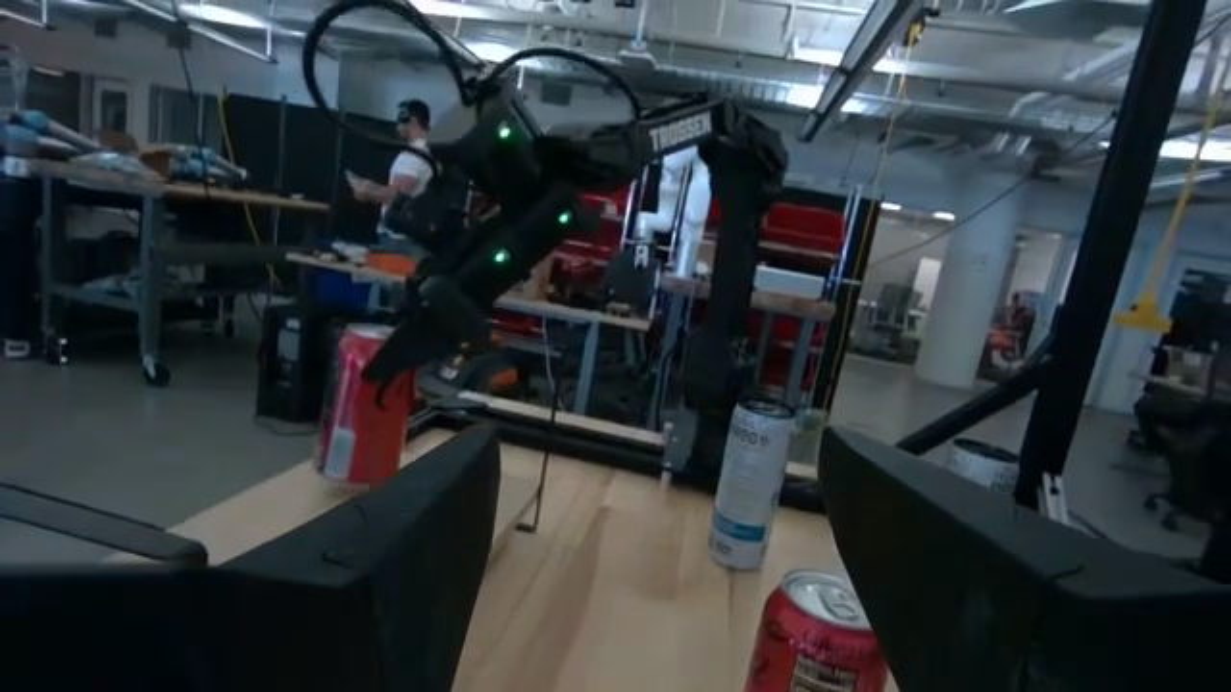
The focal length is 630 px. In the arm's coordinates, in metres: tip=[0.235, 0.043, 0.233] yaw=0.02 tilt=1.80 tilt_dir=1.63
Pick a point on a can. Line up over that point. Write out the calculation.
Can: at (356, 402)
Spot straight below the gripper: below the picture
Error right in the picture ≈ -0.197 m
Error up in the picture ≈ 0.360 m
Picture right, in the arm's axes = (cos(yaw), sin(yaw)) = (cos(0.02), sin(0.02)) = (1.000, 0.020)
Picture up, in the arm's axes = (-sin(yaw), cos(yaw)) = (-0.020, 1.000)
Move = error right × picture right + error up × picture up = -0.197 × (1.000, 0.020) + 0.360 × (-0.020, 1.000) = (-0.204, 0.356) m
Target = tip + move = (0.235, 0.043) + (-0.204, 0.356) = (0.031, 0.399) m
Length of the move = √((-0.204)² + 0.356²) = 0.410 m
Lined up already (within 0.02 m)? 0.410 ≥ 0.02, so no
